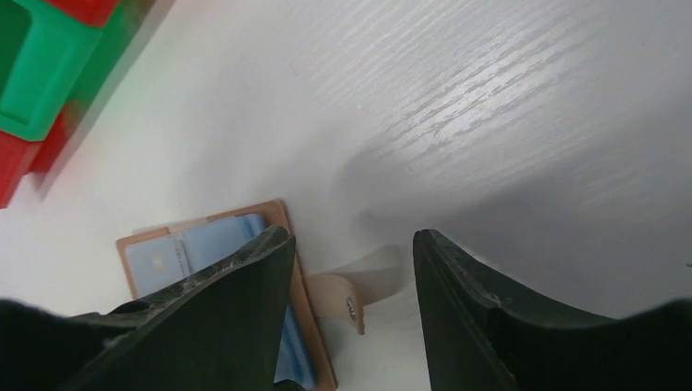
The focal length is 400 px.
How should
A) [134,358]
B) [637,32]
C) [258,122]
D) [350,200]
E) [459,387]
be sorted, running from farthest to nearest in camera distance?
[258,122] → [350,200] → [637,32] → [459,387] → [134,358]

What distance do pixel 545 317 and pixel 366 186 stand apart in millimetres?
109

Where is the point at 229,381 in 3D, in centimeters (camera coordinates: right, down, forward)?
(-2.4, 3.8, 8.3)

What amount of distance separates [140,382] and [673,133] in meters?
0.138

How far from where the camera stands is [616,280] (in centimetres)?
12.5

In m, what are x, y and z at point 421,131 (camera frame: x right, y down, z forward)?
(0.029, -0.024, 0.152)

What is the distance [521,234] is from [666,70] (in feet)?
0.210

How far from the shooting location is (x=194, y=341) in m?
0.068

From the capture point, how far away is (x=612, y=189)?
0.120 meters

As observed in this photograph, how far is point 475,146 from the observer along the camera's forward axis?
0.464ft

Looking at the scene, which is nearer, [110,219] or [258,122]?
[258,122]

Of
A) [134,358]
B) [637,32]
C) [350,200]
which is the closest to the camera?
[134,358]

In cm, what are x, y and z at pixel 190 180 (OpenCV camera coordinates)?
(-9.2, -0.9, 24.1)

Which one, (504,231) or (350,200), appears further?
(350,200)

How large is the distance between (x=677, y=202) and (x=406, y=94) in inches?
3.63

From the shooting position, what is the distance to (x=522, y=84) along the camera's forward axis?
12.8 cm

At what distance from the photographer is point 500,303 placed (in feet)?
0.257

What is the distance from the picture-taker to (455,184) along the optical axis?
14.9 centimetres

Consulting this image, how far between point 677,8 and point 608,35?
0.053 feet

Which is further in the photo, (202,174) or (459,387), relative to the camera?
(202,174)

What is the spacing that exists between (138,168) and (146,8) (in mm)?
100

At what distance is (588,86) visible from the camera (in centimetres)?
11.8

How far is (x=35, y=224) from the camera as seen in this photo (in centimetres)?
39.4
